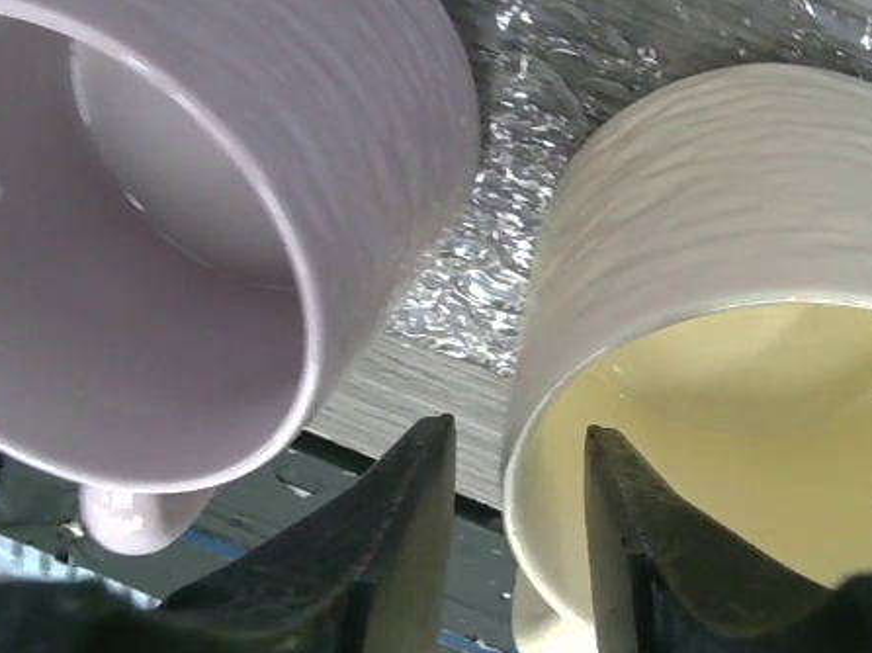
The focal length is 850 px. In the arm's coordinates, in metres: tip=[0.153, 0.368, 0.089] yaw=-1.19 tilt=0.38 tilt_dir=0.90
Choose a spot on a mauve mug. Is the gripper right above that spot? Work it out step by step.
Mauve mug: pixel (126, 133)
Spot straight below the gripper: (512, 438)
Error right in the picture ≈ -0.116 m
Error up in the picture ≈ 0.025 m
Picture right, in the arm's axes = (cos(yaw), sin(yaw)) = (cos(-1.19), sin(-1.19)) = (0.372, -0.928)
Picture up, in the arm's axes = (-sin(yaw), cos(yaw)) = (0.928, 0.372)
Move = error right × picture right + error up × picture up = -0.116 × (0.372, -0.928) + 0.025 × (0.928, 0.372) = (-0.020, 0.117) m
Goal = tip + move = (0.153, 0.368) + (-0.020, 0.117) = (0.133, 0.485) m
Distance to move = √((-0.020)² + 0.117²) = 0.119 m
Lined up (within 0.02 m)? 0.119 ≥ 0.02, so no
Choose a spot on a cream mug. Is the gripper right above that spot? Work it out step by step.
Cream mug: pixel (816, 198)
Spot straight below the gripper: (512, 438)
Error right in the picture ≈ 0.046 m
Error up in the picture ≈ 0.044 m
Picture right, in the arm's axes = (cos(yaw), sin(yaw)) = (cos(-1.19), sin(-1.19)) = (0.372, -0.928)
Picture up, in the arm's axes = (-sin(yaw), cos(yaw)) = (0.928, 0.372)
Move = error right × picture right + error up × picture up = 0.046 × (0.372, -0.928) + 0.044 × (0.928, 0.372) = (0.058, -0.026) m
Goal = tip + move = (0.153, 0.368) + (0.058, -0.026) = (0.211, 0.342) m
Distance to move = √(0.058² + (-0.026)²) = 0.064 m
Lined up (within 0.02 m)? 0.064 ≥ 0.02, so no
